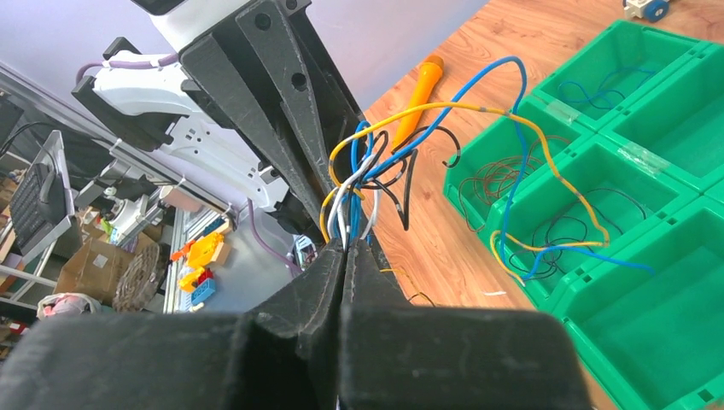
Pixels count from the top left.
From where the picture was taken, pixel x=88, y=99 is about 426 millimetres away.
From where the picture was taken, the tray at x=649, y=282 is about 379 millimetres away.
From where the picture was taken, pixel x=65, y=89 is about 720 millimetres away.
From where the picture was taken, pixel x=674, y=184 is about 341 millimetres away.
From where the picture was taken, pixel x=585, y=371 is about 376 millimetres away.
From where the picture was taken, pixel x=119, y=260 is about 3043 millimetres away.
